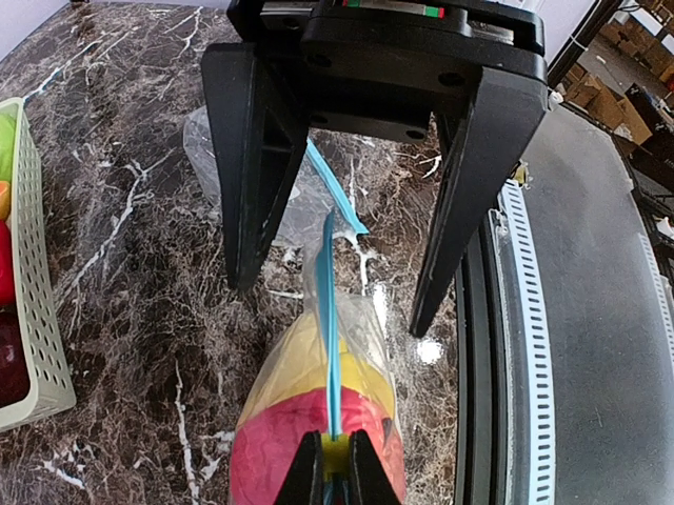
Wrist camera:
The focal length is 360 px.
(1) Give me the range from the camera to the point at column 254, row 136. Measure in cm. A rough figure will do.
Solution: 10 cm
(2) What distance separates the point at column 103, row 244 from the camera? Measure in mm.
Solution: 281 mm
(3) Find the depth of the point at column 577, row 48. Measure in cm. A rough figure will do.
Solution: 52 cm
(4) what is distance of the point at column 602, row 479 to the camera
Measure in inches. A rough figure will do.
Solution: 11 in
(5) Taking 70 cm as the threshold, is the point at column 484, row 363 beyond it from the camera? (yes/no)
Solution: No
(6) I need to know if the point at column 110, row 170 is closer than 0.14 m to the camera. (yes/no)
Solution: No
